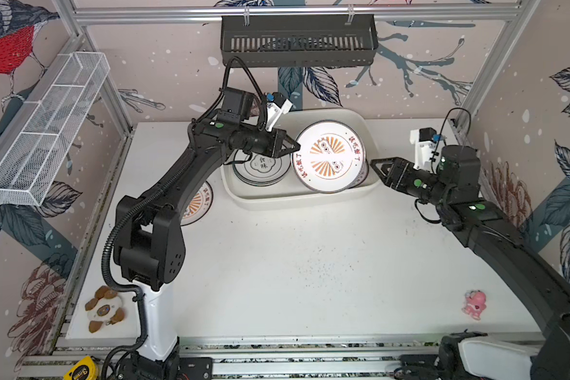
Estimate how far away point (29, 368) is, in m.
0.78
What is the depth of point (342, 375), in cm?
75.9
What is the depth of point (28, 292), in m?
0.80
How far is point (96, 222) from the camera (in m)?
1.06
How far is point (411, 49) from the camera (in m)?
1.06
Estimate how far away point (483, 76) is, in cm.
109.8
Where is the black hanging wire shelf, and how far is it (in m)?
(275, 40), 1.080 m
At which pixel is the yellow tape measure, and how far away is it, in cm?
(81, 375), 73.6 cm
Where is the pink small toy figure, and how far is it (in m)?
(476, 300), 0.833 m
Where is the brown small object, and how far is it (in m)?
(104, 308), 0.816 m
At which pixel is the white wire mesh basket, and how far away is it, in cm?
(24, 174), 71.6 cm
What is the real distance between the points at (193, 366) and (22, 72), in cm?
75.6
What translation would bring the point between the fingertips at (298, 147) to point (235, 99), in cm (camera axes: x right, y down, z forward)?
-13.9, -9.3, -14.3
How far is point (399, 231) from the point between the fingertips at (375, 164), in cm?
26.4
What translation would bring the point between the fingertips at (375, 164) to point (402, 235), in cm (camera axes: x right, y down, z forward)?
11.4, 19.9, 14.5
